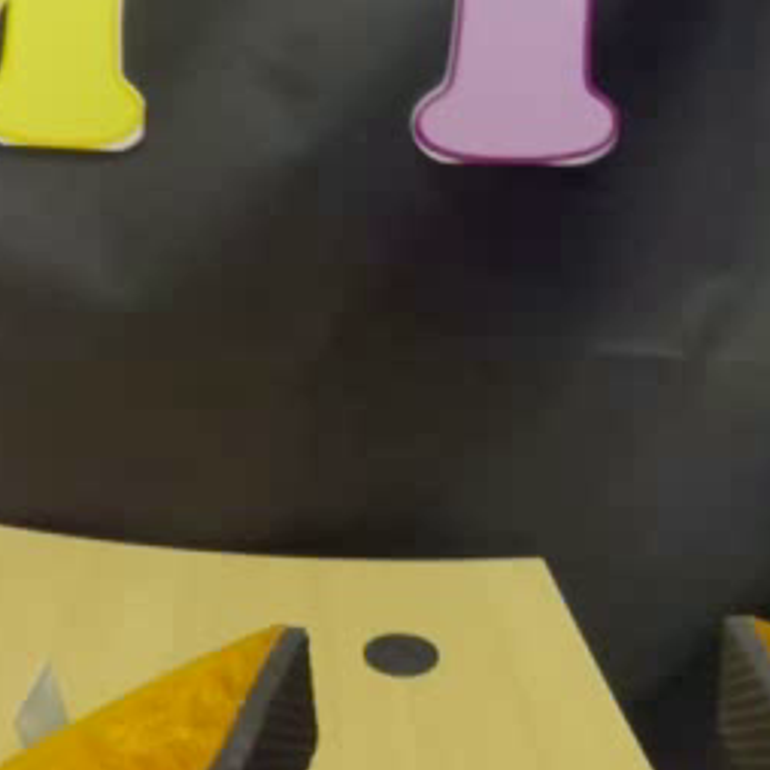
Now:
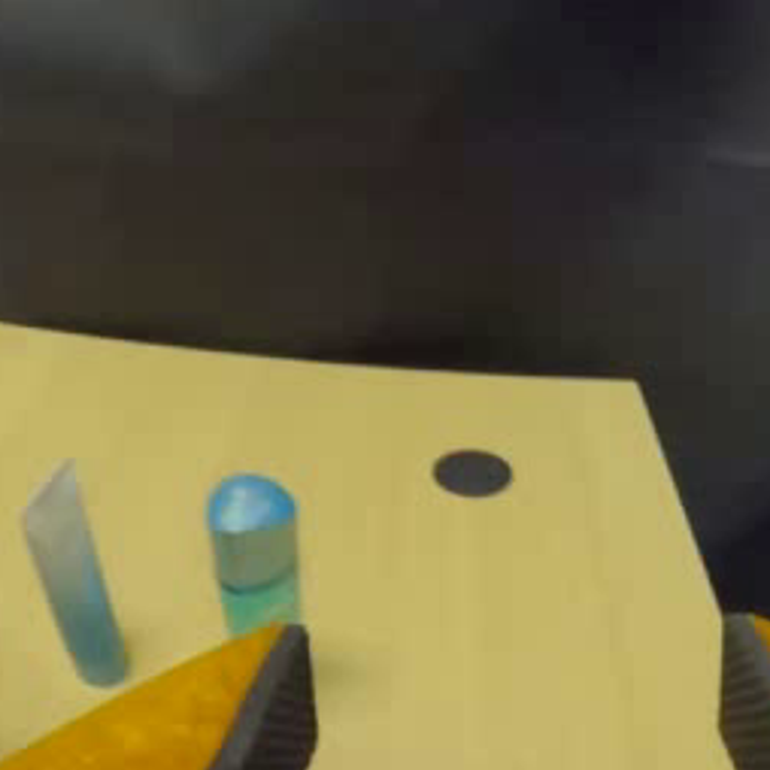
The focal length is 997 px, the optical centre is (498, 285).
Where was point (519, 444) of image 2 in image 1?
[442, 625]
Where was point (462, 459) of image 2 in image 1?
[390, 641]
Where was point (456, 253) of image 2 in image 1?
[367, 448]
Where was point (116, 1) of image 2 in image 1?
[36, 211]
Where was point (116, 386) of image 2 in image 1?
[49, 580]
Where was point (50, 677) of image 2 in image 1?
out of view
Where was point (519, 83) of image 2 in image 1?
[422, 287]
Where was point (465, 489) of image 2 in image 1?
[396, 669]
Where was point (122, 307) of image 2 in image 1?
[46, 502]
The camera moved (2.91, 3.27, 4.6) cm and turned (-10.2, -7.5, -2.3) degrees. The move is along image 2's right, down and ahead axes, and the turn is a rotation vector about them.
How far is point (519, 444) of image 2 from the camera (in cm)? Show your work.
In image 1: (442, 625)
Lens distortion: too large to triangulate
Depth ~ 72.7 cm
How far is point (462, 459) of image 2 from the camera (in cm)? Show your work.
In image 1: (390, 641)
Lens distortion: too large to triangulate
Depth ~ 70.2 cm
